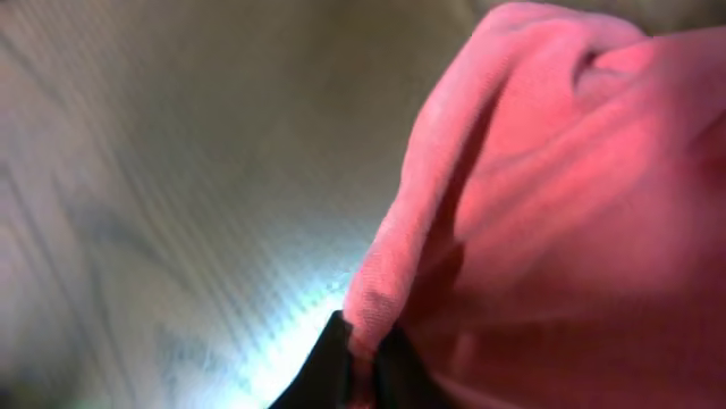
distance camera to the surface at [217, 103]: 7.4 inches
straight-line distance the surface at [241, 374] to the surface at [217, 103]: 5.4 inches
estimated depth of the surface at [64, 92]: 8.9 inches
the surface at [241, 374] z-depth: 7.2 inches
